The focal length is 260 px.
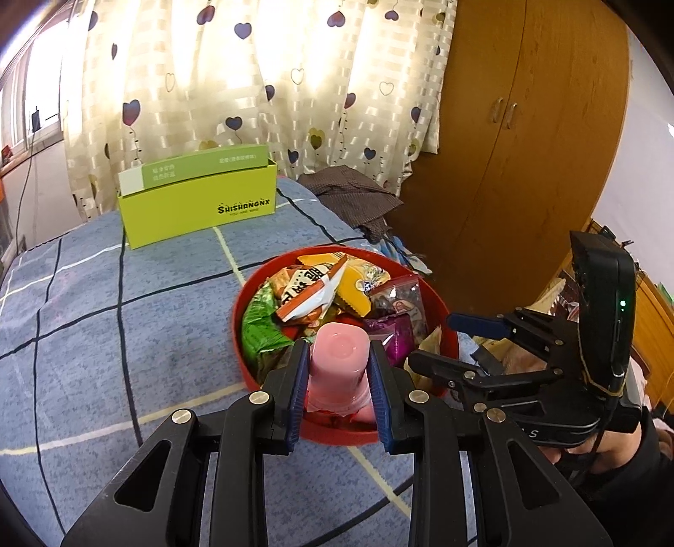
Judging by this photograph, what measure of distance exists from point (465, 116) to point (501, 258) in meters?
0.537

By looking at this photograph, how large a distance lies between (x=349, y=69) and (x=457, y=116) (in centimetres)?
43.3

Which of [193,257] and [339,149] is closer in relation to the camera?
[193,257]

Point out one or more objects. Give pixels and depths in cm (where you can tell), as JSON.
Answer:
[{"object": "wooden wardrobe", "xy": [518, 126], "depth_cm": 56.4}, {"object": "pink jelly cup", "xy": [339, 362], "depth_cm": 10.4}, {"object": "green open box", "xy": [198, 206], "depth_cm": 35.8}, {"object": "red bowl", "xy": [442, 314]}]

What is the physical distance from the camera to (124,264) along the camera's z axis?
0.969 ft

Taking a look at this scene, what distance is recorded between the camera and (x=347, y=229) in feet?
1.458

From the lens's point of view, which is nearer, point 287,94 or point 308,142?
point 287,94

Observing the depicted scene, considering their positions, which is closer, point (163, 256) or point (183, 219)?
point (163, 256)

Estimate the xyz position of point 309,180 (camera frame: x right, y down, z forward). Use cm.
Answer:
(-7.2, -28.8, 69.1)

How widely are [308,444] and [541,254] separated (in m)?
0.890

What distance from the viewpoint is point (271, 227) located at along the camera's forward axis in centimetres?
41.0

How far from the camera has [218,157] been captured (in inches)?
12.91

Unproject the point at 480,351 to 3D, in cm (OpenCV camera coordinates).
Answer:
(19.0, 9.1, 29.1)

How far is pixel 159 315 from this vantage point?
250 millimetres

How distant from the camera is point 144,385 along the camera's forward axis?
18.8 cm

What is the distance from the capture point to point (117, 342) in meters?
0.209

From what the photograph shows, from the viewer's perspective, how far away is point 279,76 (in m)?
0.546

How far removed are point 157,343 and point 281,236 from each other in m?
0.245
